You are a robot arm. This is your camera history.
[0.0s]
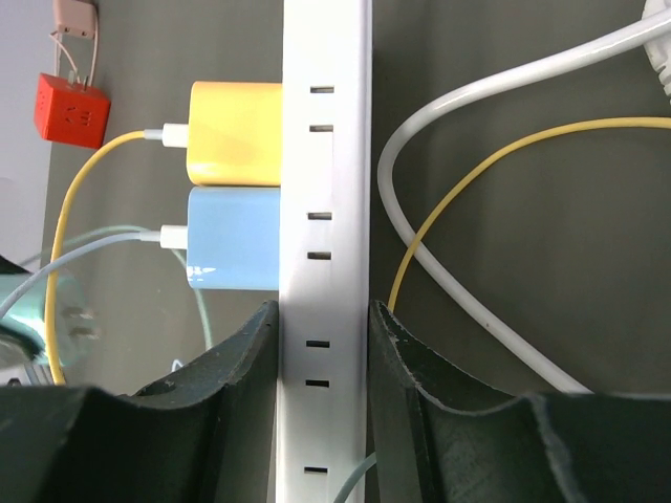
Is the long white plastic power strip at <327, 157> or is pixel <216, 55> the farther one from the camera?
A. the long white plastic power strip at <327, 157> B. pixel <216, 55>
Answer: B. pixel <216, 55>
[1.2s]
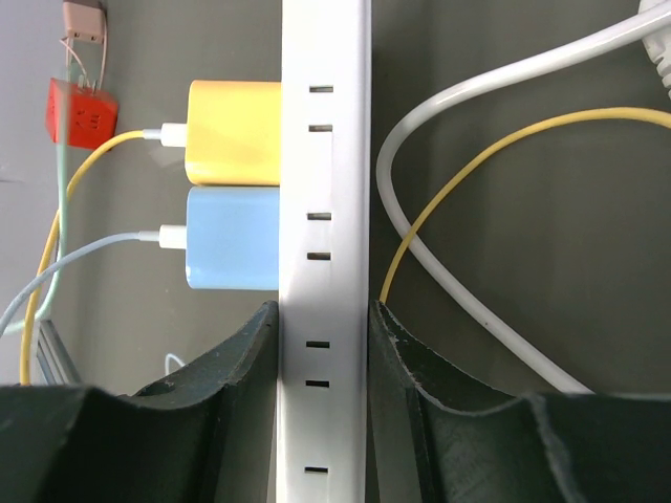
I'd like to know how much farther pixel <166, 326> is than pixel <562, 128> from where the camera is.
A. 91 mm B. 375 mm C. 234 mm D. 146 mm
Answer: C. 234 mm
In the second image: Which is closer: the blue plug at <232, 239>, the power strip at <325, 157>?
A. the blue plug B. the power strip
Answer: B. the power strip
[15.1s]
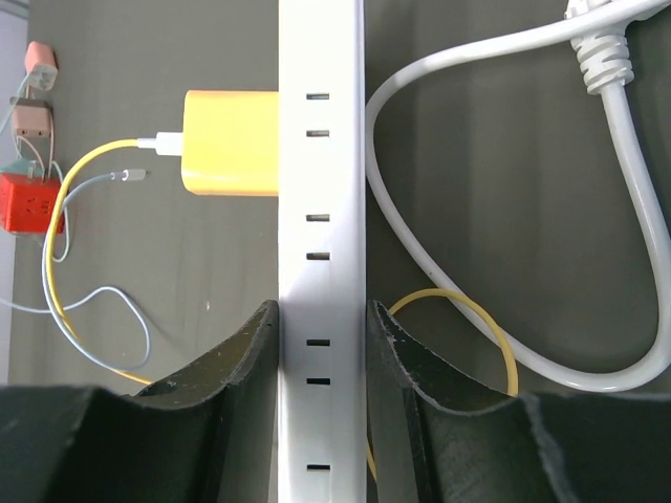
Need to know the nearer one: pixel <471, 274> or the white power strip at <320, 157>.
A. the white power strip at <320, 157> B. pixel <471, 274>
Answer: A. the white power strip at <320, 157>
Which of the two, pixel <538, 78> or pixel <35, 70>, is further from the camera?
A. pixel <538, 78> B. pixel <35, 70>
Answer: B. pixel <35, 70>
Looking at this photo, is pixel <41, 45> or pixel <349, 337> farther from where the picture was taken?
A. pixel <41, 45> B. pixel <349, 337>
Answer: A. pixel <41, 45>
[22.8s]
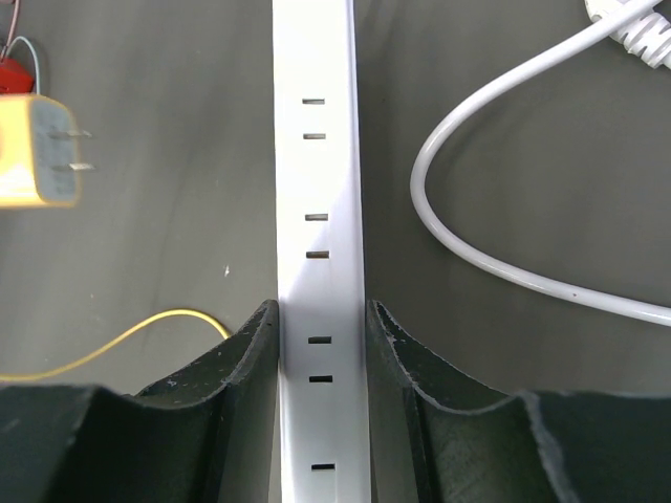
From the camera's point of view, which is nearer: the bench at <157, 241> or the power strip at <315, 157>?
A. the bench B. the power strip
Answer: B. the power strip
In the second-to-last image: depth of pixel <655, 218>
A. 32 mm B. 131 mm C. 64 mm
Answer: B. 131 mm
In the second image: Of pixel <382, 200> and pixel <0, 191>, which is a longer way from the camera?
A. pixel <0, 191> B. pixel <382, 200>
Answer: A. pixel <0, 191>
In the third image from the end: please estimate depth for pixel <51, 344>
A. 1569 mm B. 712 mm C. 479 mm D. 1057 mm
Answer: B. 712 mm
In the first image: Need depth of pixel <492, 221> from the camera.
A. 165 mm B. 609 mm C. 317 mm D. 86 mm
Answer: A. 165 mm
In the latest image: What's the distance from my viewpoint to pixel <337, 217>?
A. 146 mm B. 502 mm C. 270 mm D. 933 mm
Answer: A. 146 mm
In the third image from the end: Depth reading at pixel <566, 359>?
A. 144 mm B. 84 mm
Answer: A. 144 mm
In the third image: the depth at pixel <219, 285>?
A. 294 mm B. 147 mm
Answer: A. 294 mm
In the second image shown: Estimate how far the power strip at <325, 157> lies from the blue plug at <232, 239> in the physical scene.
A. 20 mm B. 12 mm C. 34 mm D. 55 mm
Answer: D. 55 mm
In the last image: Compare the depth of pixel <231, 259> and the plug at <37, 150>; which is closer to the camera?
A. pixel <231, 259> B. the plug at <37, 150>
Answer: B. the plug at <37, 150>
